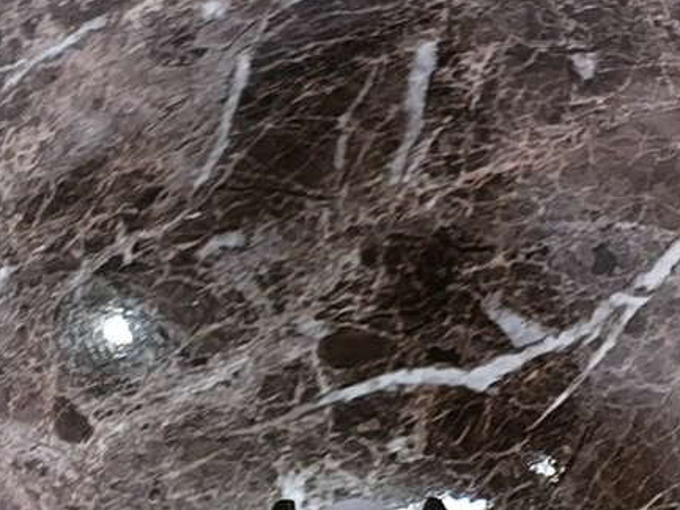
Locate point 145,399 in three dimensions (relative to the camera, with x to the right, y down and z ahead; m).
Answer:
(-0.059, 0.044, 0.154)

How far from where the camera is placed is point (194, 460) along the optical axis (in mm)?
152

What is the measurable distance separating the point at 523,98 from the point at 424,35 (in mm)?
33

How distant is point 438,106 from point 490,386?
7.7cm

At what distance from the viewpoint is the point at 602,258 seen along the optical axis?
13.4 centimetres

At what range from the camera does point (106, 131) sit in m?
0.16

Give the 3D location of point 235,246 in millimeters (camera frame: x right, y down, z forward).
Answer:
(-29, -2, 149)

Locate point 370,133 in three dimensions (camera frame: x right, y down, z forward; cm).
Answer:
(0.8, -3.3, 14.4)

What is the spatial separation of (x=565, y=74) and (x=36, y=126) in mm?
168

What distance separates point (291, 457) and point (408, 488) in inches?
1.35

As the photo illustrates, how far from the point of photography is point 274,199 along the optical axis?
14.8 centimetres

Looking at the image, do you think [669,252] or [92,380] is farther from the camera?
[92,380]

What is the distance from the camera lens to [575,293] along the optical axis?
0.445 ft

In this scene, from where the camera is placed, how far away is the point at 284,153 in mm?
147

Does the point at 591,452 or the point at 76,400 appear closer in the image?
the point at 591,452

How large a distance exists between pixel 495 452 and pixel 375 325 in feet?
0.16

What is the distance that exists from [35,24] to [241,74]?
0.289 ft

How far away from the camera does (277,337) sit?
0.15 metres

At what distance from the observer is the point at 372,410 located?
14.4 centimetres

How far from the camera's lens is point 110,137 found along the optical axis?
0.16 m

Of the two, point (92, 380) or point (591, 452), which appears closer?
point (591, 452)
